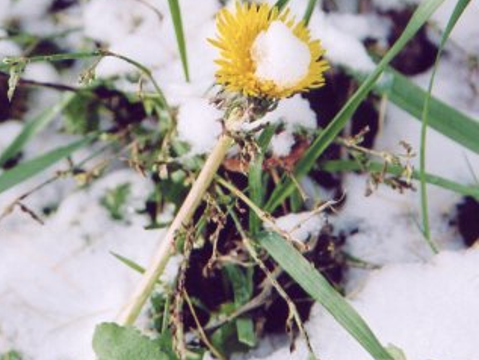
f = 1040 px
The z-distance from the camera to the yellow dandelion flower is 319 mm.
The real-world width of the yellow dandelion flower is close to 36 mm.
